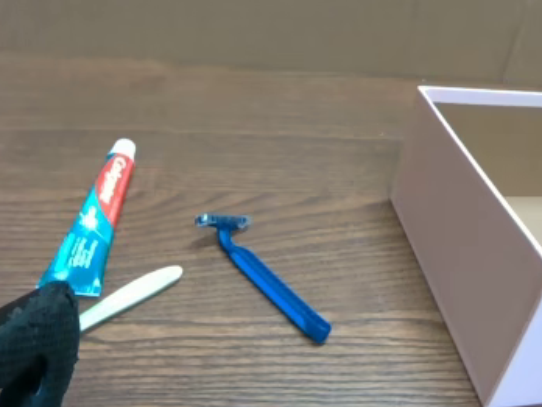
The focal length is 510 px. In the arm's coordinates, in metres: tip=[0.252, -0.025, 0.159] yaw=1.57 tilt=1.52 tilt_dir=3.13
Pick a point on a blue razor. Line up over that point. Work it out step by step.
Blue razor: at (316, 328)
Where the gripper would land: below the picture
Offset right in the picture ≈ 0.018 m
Offset up in the picture ≈ 0.130 m
Picture right, in the arm's axes = (cos(yaw), sin(yaw)) = (cos(1.57), sin(1.57)) = (0.001, 1.000)
Picture up, in the arm's axes = (-sin(yaw), cos(yaw)) = (-1.000, 0.001)
Move = offset right × picture right + offset up × picture up = 0.018 × (0.001, 1.000) + 0.130 × (-1.000, 0.001) = (-0.130, 0.018) m
New position = tip + move = (0.252, -0.025) + (-0.130, 0.018) = (0.122, -0.007) m
Length of the move = √((-0.130)² + 0.018²) = 0.131 m
Lined up before moving (within 0.02 m)? 0.131 ≥ 0.02, so no
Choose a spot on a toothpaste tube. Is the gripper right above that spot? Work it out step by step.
Toothpaste tube: at (77, 265)
Where the gripper would land: below the picture
Offset right in the picture ≈ -0.126 m
Offset up in the picture ≈ 0.152 m
Picture right, in the arm's axes = (cos(yaw), sin(yaw)) = (cos(1.57), sin(1.57)) = (0.001, 1.000)
Picture up, in the arm's axes = (-sin(yaw), cos(yaw)) = (-1.000, 0.001)
Move = offset right × picture right + offset up × picture up = -0.126 × (0.001, 1.000) + 0.152 × (-1.000, 0.001) = (-0.152, -0.126) m
New position = tip + move = (0.252, -0.025) + (-0.152, -0.126) = (0.100, -0.151) m
Length of the move = √((-0.152)² + (-0.126)²) = 0.197 m
Lined up (within 0.02 m)? 0.197 ≥ 0.02, so no
